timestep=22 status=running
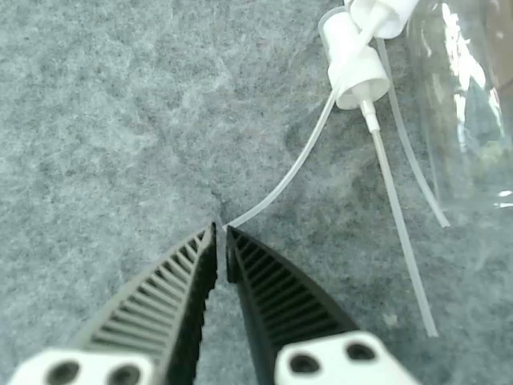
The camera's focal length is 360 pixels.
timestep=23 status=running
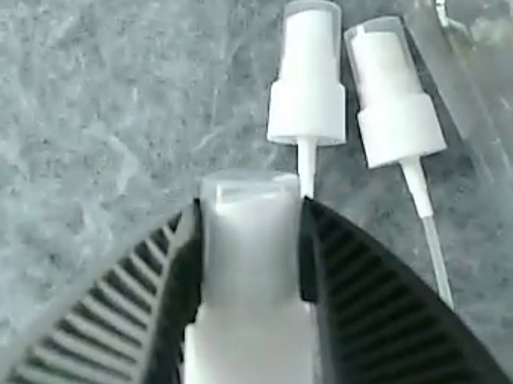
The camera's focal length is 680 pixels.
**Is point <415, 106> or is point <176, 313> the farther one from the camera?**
point <415, 106>

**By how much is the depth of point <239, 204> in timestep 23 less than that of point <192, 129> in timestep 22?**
29 mm

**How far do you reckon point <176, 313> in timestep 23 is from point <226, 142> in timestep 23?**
127 mm

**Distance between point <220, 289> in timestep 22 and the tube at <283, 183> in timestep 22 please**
51 mm

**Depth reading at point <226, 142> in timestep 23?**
235 mm

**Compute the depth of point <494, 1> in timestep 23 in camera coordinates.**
217 mm

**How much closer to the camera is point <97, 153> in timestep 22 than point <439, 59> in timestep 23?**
59 mm

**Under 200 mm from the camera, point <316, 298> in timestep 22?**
yes

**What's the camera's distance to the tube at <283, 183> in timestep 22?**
154 mm

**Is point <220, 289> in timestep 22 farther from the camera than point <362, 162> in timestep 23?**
no

